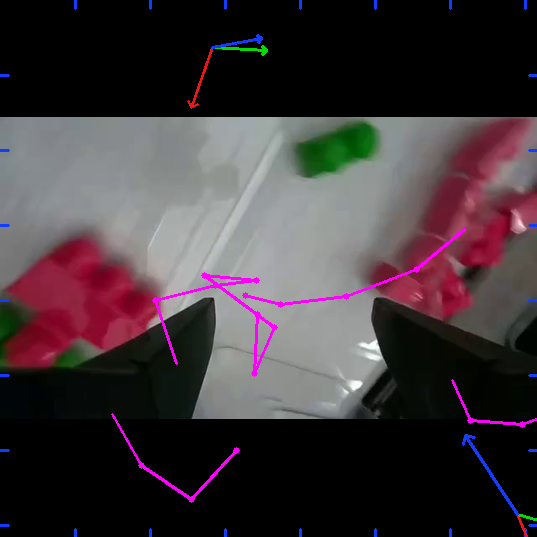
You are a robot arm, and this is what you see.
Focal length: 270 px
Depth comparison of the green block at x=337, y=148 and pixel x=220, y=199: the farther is pixel x=220, y=199.
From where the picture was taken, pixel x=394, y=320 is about 9.1 cm away.
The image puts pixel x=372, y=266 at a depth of 33.5 cm.
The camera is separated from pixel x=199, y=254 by 26.9 cm.
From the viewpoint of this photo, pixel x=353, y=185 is 28.5 cm away.
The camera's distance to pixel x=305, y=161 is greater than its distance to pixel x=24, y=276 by 4.9 cm.
